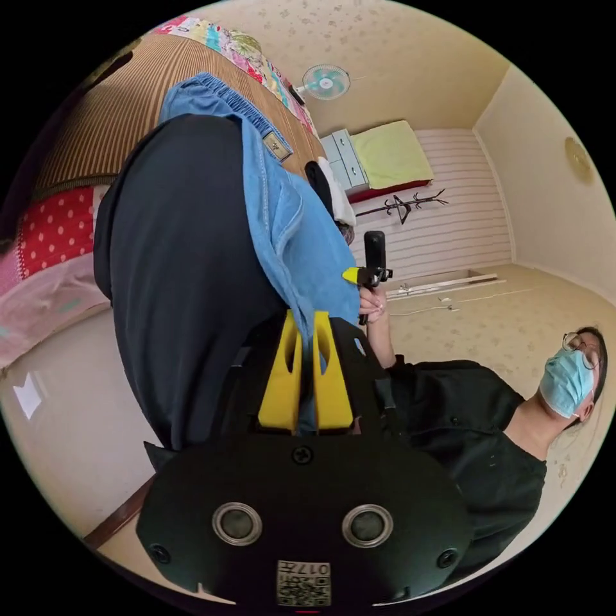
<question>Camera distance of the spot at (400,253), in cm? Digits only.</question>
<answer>322.5</answer>
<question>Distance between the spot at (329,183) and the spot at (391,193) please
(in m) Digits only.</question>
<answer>2.624</answer>
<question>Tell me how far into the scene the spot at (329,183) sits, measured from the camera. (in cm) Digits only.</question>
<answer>100.6</answer>
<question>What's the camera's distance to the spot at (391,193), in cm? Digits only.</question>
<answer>274.8</answer>
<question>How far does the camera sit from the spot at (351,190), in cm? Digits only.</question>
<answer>265.4</answer>
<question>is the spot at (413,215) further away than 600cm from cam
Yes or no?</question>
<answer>No.</answer>
